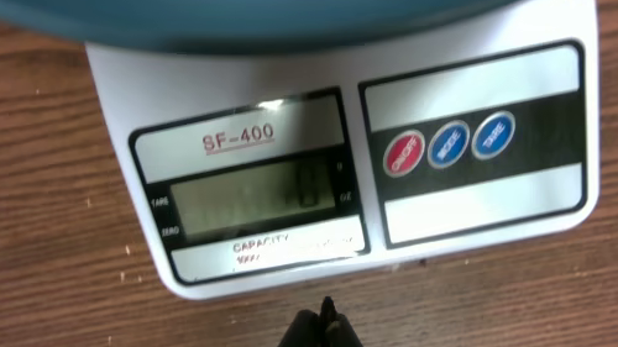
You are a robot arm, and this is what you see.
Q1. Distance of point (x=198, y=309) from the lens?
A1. 15.6 centimetres

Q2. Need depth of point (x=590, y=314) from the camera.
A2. 14.8 centimetres

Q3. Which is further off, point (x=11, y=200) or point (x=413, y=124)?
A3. point (x=11, y=200)

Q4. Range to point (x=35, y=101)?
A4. 15.0 centimetres

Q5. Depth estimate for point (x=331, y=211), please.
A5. 13.2 centimetres

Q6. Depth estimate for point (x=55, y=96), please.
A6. 14.9 centimetres

